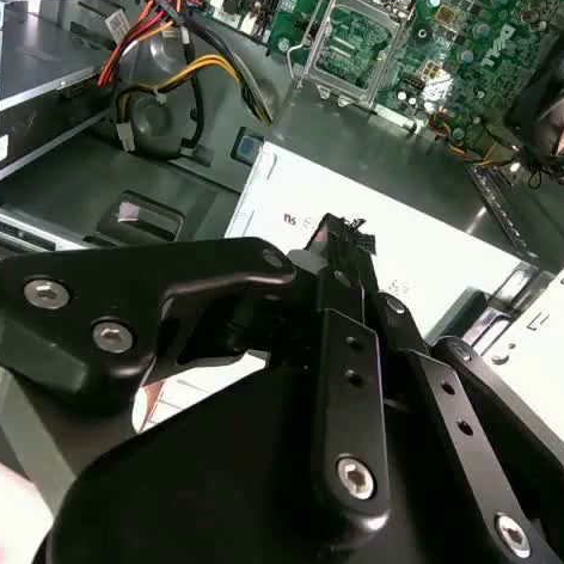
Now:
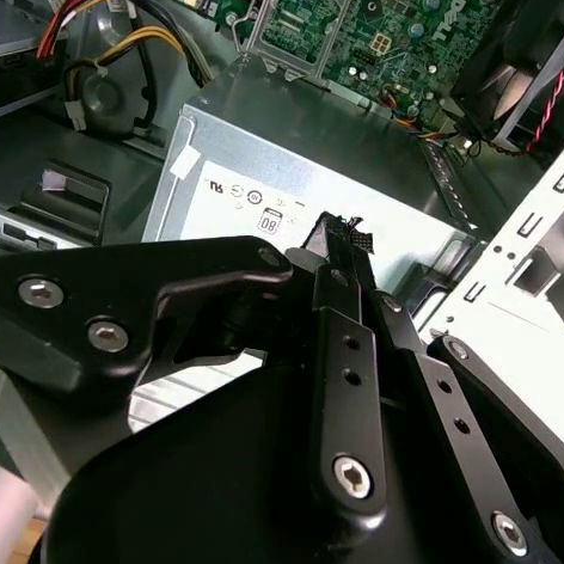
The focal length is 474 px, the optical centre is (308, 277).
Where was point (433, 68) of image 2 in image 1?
[481, 94]
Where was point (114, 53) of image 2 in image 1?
[175, 81]
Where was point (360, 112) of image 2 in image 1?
[404, 134]
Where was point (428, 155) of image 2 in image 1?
[476, 180]
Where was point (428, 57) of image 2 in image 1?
[475, 83]
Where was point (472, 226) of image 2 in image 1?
[532, 255]
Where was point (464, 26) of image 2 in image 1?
[512, 53]
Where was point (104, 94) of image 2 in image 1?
[152, 116]
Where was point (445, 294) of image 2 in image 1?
[508, 322]
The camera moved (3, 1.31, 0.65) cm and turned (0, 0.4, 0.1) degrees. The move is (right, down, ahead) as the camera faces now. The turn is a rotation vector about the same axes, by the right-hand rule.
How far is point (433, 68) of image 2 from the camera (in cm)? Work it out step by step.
In image 1: (481, 94)
Lens distortion: small
Corrected for the turn = (481, 94) rotated by (0, -0.4, -0.1) degrees = (477, 94)
Disparity in x = 477 - 433 = 44 px
Pixels from centre = 477 - 308 = 169 px
Depth = (focal length * move right - pixels from centre * move ahead) / disparity = (474 * 3 - 169 * 0.65) / 44 = (1422 - 109.85) / 44 = 1312.15 / 44 = 29.8 cm
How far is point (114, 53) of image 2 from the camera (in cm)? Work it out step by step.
In image 1: (175, 81)
Lens distortion: small
Corrected for the turn = (175, 81) rotated by (0, -0.4, -0.1) degrees = (171, 81)
Disparity in x = 171 - 114 = 57 px
Pixels from centre = 171 - 308 = -137 px
Depth = (focal length * move right - pixels from centre * move ahead) / disparity = (474 * 3 - (-137) * 0.65) / 57 = (1422 - (-89.05)) / 57 = 1511.05 / 57 = 26.5 cm
